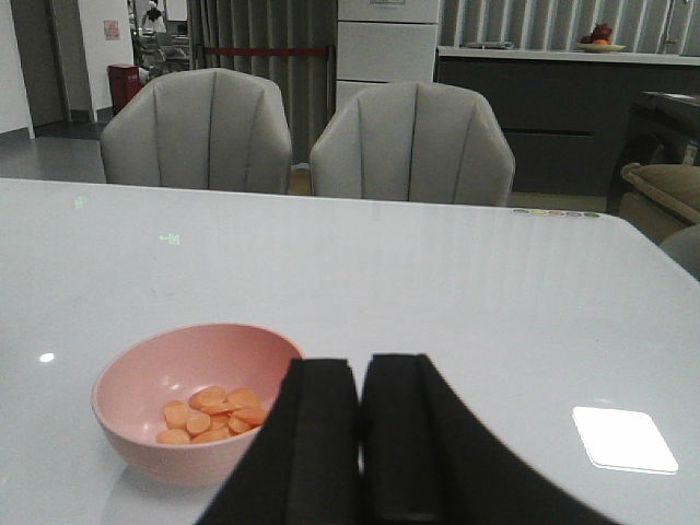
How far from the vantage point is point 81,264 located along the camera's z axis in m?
0.650

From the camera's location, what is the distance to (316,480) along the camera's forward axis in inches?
3.10

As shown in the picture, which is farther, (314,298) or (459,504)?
(314,298)

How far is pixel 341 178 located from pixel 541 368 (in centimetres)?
82.5

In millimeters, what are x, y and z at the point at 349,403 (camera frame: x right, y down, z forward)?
(1, 28, 97)

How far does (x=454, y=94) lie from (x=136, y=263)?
2.778 ft

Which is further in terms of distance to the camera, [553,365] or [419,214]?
[419,214]

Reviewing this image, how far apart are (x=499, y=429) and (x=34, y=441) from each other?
1.082 ft

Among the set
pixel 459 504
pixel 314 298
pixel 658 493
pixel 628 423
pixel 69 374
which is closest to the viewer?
pixel 459 504

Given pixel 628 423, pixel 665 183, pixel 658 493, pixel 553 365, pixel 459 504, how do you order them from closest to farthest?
pixel 459 504 → pixel 658 493 → pixel 628 423 → pixel 553 365 → pixel 665 183

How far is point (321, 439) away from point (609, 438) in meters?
0.379

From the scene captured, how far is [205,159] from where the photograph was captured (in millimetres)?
1348

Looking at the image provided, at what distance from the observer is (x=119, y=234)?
0.743 meters

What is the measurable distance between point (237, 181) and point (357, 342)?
90.7 cm

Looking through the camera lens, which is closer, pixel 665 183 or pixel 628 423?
pixel 628 423

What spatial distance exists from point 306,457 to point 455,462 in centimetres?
2.2

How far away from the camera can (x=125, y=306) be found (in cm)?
55.5

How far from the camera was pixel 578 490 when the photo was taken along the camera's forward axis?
0.348m

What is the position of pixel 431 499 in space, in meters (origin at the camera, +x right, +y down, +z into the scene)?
(0.012, 0.037, 0.080)

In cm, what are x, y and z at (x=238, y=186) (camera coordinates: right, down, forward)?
(-26.4, -15.6, 132.7)

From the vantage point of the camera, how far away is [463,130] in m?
1.208

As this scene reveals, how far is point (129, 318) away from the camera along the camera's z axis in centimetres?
53.4

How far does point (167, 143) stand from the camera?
4.333 feet
